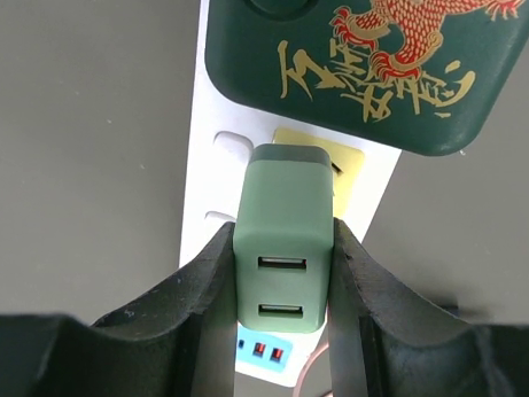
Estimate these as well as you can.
To end up at the white power strip, does the green adapter have to move farther from the camera or closer to it?
Farther
Estimate the width of the green adapter: is it below 2.5 inches?
Yes
Should the green adapter go down or up in the frame in order to reach the white power strip?
Up
